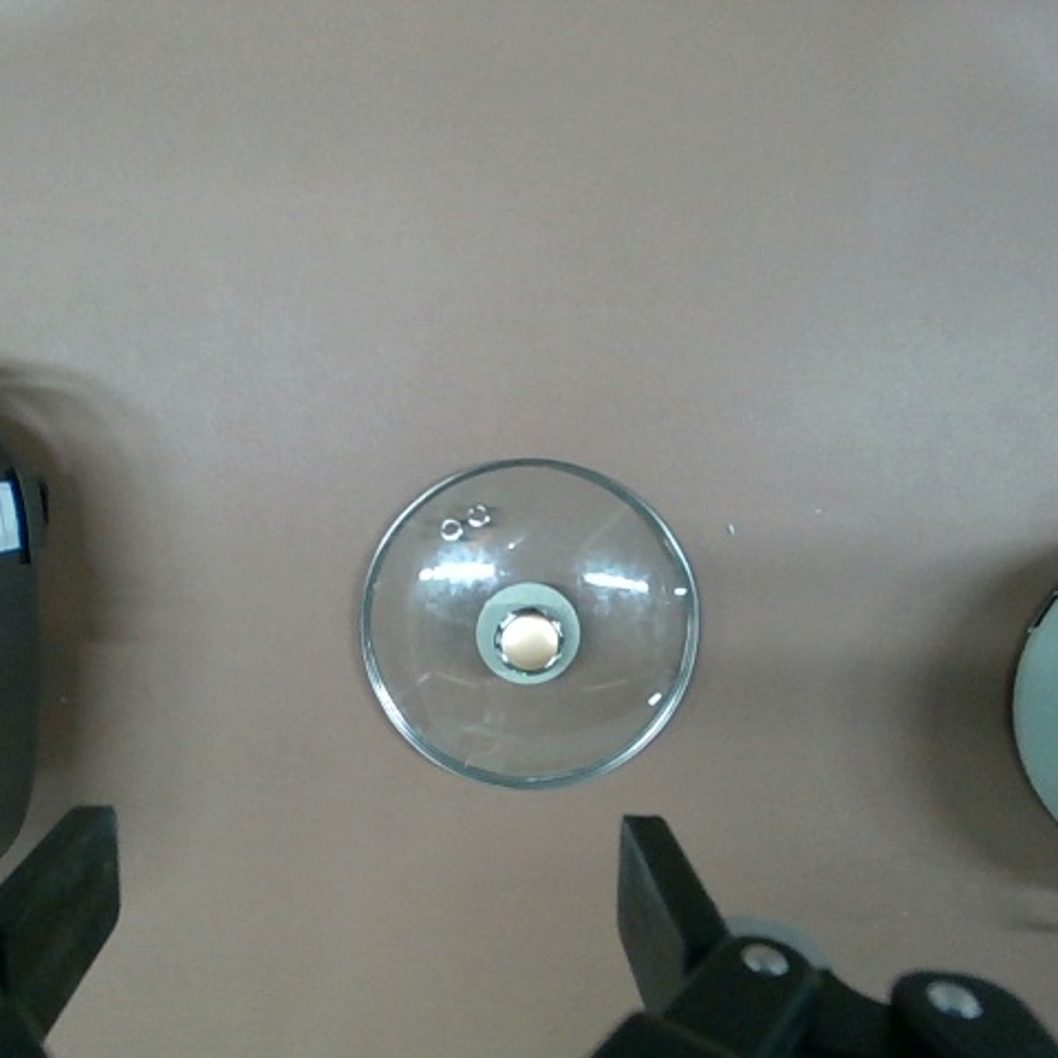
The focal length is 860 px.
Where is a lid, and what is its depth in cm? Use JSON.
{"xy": [532, 611], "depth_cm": 59.2}
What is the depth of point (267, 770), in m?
0.644
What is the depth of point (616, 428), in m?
0.604
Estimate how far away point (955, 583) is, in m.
0.599
